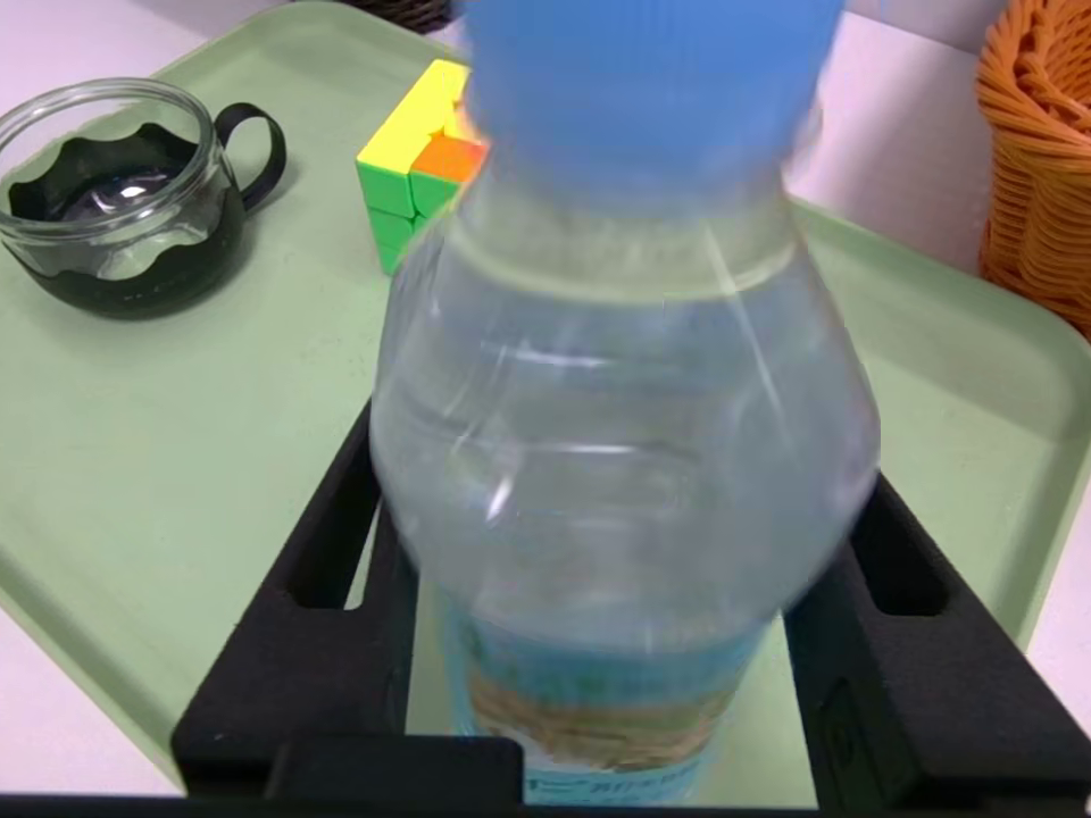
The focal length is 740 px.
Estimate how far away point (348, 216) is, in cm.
29.0
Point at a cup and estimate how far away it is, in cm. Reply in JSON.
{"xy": [69, 140], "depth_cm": 25.5}
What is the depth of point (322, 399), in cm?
24.2
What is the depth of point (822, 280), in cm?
26.5
